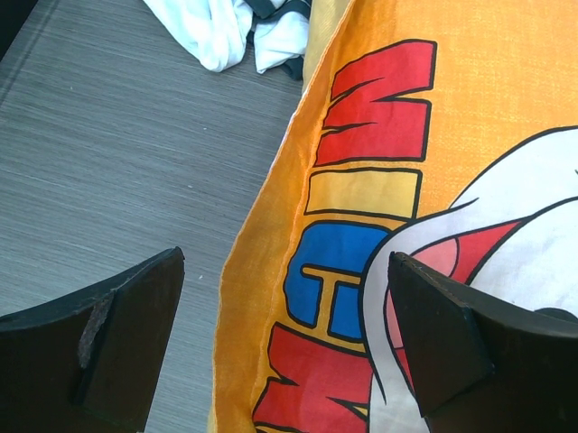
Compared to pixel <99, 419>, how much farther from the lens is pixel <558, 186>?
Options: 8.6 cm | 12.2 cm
8.6 cm
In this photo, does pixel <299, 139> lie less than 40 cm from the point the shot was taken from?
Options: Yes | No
Yes
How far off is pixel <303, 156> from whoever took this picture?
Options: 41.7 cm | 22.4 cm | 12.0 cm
22.4 cm
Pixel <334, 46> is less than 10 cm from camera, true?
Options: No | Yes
No
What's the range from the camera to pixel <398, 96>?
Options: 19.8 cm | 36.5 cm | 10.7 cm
19.8 cm
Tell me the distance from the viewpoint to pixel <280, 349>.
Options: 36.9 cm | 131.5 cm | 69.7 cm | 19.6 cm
19.6 cm
